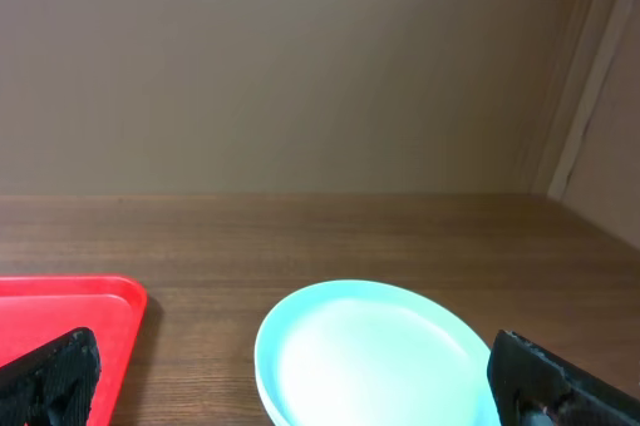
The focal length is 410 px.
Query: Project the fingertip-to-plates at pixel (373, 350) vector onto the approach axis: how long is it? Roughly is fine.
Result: About 182 mm along the axis.
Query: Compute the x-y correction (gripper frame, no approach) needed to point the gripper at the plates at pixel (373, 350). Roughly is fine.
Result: 65 mm to the right and 182 mm down.
